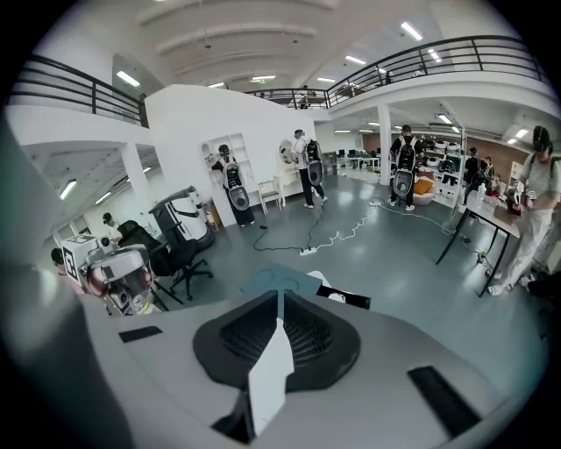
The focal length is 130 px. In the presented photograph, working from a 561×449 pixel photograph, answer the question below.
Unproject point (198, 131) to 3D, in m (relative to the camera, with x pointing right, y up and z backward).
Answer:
(-1.795, 2.084, -2.249)

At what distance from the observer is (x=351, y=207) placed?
2.518 metres

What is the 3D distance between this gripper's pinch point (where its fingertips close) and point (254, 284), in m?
0.351

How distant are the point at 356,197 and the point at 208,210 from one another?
3.340 m

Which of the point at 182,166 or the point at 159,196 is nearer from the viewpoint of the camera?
the point at 182,166

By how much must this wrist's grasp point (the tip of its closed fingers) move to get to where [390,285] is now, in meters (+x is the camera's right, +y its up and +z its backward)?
(1.056, -0.509, -0.899)

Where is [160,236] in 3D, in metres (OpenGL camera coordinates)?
(-2.316, -0.181, -2.047)

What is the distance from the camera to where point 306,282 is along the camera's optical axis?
0.389 meters

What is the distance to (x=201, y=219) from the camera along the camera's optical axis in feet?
7.254

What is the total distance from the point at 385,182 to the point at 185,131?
17.232 ft

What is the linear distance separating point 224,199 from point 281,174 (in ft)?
4.791

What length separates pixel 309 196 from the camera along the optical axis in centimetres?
274.5

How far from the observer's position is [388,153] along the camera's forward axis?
2.762 meters

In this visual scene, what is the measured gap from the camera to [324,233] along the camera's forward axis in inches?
75.97

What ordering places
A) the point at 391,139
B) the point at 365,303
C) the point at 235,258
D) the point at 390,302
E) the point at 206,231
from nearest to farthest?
the point at 365,303, the point at 390,302, the point at 235,258, the point at 206,231, the point at 391,139

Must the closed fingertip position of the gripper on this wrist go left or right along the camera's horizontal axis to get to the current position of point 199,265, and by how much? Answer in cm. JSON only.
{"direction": "left", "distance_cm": 124.4}

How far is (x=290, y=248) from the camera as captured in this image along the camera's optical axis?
1803mm

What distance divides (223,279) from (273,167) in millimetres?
2660

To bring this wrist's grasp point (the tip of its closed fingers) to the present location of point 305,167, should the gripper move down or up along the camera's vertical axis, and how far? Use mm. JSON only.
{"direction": "up", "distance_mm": 1204}

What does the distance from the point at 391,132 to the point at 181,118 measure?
5134mm

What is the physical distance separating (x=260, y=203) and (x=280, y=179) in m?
0.912

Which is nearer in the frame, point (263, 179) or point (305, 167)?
point (305, 167)

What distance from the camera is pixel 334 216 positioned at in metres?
2.332

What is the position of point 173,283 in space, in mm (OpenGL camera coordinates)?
(-1540, -816, -1524)

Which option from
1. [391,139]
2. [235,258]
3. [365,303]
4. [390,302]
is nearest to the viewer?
[365,303]

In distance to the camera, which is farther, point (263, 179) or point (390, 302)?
point (263, 179)

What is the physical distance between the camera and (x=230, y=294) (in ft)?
4.321
